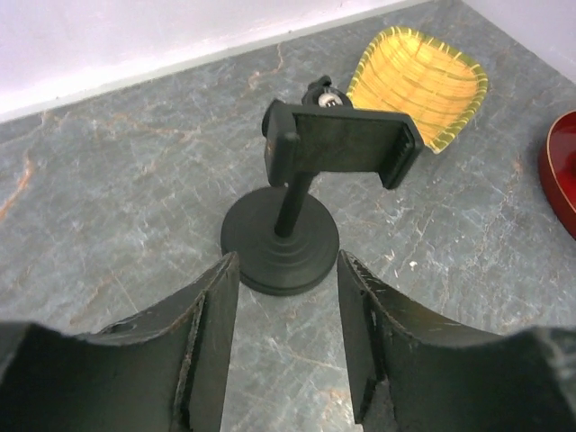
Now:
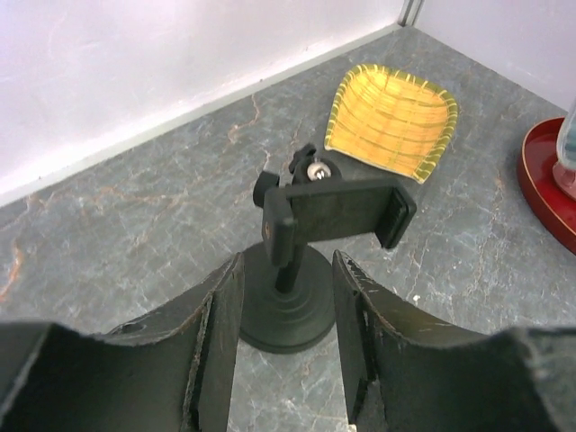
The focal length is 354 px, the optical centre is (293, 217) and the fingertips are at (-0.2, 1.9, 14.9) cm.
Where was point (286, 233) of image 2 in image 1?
[287, 148]
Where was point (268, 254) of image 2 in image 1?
[268, 171]
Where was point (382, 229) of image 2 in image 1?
[385, 166]
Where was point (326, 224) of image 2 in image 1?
[330, 152]
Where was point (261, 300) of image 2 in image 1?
[258, 241]
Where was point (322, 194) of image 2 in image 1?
[329, 117]
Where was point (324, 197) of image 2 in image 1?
[330, 120]
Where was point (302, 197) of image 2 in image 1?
[308, 116]
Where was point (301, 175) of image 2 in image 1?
[311, 103]
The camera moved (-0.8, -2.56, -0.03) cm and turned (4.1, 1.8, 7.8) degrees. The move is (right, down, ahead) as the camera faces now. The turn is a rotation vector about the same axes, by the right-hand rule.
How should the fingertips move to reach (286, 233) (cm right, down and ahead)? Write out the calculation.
Same point in image 1: (287, 148)
Lens distortion: small
Corrected for the turn = (287, 148) rotated by (-4.1, -1.8, -7.8) degrees = (269, 176)
Parallax in y = 176 - 233 = -57 px
Pixels from centre = 176 - 217 = -41 px
Depth = (focal length · move down - pixels from centre · move ahead) / parallax = (354 · (-2.56) - (-41) · (-0.03)) / (-57) = (-906.24 - 1.23) / (-57) = -907.47 / (-57) = 15.9 cm
Right of the camera = (x - centre x) · depth / focal length = (286 - 293) · 15.9 / 354 = -0.3 cm
Down from the camera = (y - centre y) · depth / focal length = (233 - 217) · 15.9 / 354 = 0.7 cm
From the fingertips = (right, down, depth) - fingertips = (-0.3, 0.7, 15.9) - (-0.2, 1.9, 14.9) = (-0.1, -1.2, 1.0) cm
Between the fingers? no
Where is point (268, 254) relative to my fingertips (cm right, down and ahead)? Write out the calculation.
Same point in image 1: (268, 171)
Lens distortion: small
Corrected for the turn = (268, 171) rotated by (-4.1, -1.8, -7.8) degrees = (253, 201)
Parallax in y = 201 - 254 = -53 px
Pixels from centre = 201 - 217 = -16 px
Depth = (focal length · move down - pixels from centre · move ahead) / parallax = (354 · (-2.56) - (-16) · (-0.03)) / (-53) = (-906.24 - 0.48) / (-53) = -906.72 / (-53) = 17.1 cm
Right of the camera = (x - centre x) · depth / focal length = (268 - 293) · 17.1 / 354 = -1.2 cm
Down from the camera = (y - centre y) · depth / focal length = (254 - 217) · 17.1 / 354 = 1.8 cm
From the fingertips = (right, down, depth) - fingertips = (-1.2, 1.8, 17.1) - (-0.2, 1.9, 14.9) = (-1.0, -0.1, 2.2) cm
Between the fingers? maybe
